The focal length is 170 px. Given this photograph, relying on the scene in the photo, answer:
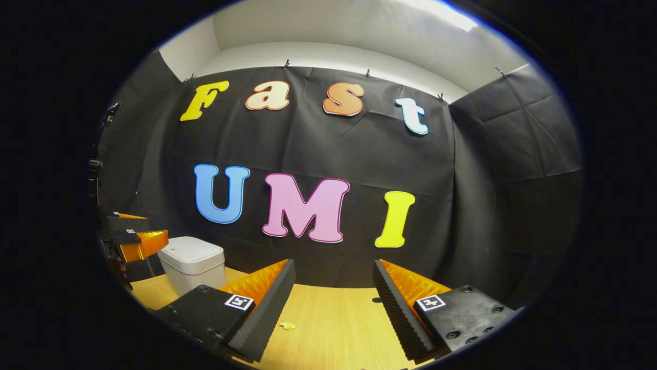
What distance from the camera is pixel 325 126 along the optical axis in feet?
2.385

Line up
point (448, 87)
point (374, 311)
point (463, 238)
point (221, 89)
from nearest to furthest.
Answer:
1. point (374, 311)
2. point (463, 238)
3. point (221, 89)
4. point (448, 87)

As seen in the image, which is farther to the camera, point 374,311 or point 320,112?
point 320,112

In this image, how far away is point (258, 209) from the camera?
68.5 centimetres

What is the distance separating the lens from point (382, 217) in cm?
69.5

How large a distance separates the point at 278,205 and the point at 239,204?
0.624 feet

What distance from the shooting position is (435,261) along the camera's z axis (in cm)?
68.9

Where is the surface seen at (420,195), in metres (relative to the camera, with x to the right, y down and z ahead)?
(0.432, 0.055, 0.703)

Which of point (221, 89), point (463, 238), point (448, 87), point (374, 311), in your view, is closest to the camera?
point (374, 311)

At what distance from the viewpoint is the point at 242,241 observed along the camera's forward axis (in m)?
0.682

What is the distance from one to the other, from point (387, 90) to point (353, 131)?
0.416 meters

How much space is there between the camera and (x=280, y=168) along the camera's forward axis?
69.4 centimetres

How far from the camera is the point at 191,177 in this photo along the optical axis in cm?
64.1

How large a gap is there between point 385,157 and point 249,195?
2.097 feet

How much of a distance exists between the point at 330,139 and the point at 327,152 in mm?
74

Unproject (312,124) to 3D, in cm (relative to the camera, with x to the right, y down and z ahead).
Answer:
(-7.5, -31.2, 71.4)

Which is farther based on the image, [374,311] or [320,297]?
[320,297]

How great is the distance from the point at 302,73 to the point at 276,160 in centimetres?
64.1

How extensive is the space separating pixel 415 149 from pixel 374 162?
0.241m

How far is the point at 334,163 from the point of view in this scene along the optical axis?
703 mm

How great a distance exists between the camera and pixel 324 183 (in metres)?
0.687

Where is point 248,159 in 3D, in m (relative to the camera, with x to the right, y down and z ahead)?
(-0.362, -0.132, 0.692)
